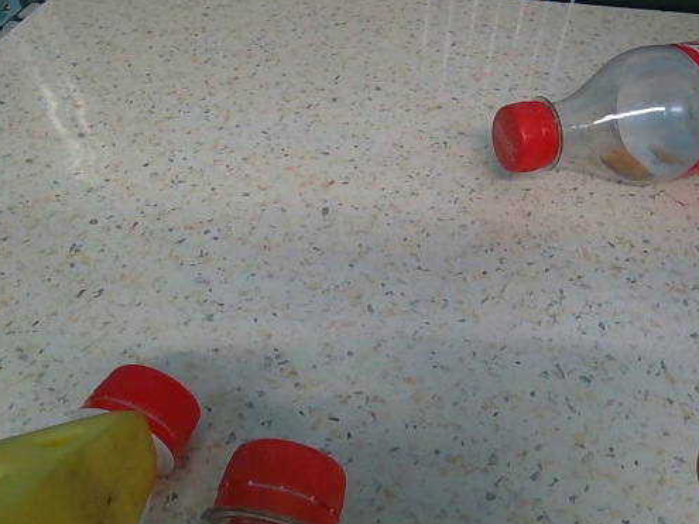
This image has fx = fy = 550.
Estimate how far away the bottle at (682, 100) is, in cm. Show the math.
True size ≈ 5.7 cm
Endpoints: (675, 44), (691, 172)
Size in the image = √((691 − 675)² + (172 − 44)²) = 129 px
Distance from the camera = focal length × true size / size in the image = 550 × 5.7 / 129 = 24.3 cm
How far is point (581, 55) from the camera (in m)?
0.359
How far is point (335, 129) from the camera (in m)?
0.288
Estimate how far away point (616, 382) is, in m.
0.197
